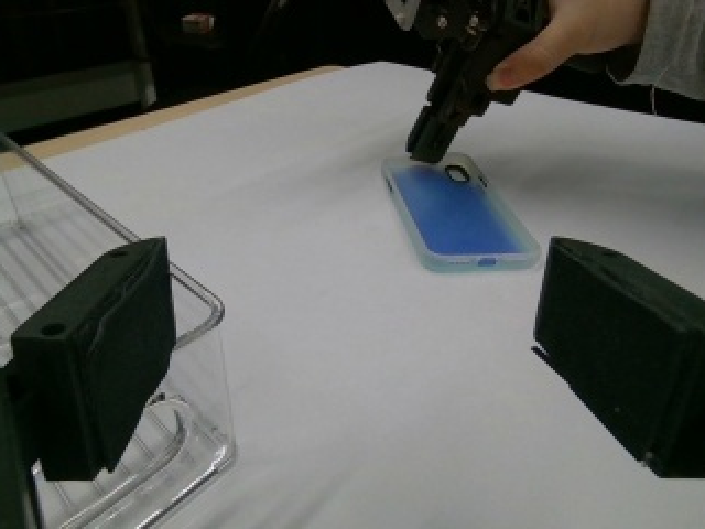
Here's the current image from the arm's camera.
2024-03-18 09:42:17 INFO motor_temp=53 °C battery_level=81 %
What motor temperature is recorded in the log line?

53 °C

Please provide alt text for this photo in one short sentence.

A person's hand holds a black device over a blue phone case on a white surface, with dark gripper jaws in the foreground.

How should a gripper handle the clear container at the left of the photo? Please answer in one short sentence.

It should hold the container gently by its rim, as the thin transparent plastic may crack under excessive force.

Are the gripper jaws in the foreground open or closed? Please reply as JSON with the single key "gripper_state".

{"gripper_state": "open"}

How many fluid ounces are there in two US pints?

32 US fluid ounces

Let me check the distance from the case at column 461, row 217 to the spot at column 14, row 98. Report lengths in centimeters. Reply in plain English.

A string stretched from the case at column 461, row 217 to the spot at column 14, row 98 would measure 162.1 centimeters.

